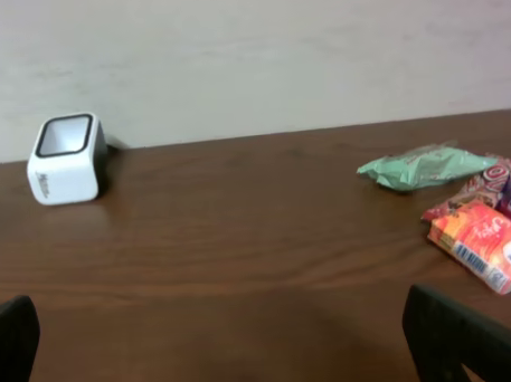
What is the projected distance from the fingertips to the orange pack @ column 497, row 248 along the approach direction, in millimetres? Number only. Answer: 176
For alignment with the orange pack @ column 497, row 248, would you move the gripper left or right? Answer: right
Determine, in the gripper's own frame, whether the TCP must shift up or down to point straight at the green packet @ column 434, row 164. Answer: down
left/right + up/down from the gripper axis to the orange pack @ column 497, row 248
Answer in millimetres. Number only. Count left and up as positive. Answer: (-229, -92)
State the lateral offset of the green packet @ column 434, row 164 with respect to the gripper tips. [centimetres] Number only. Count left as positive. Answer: -24.5
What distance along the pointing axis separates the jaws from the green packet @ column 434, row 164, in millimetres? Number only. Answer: 309
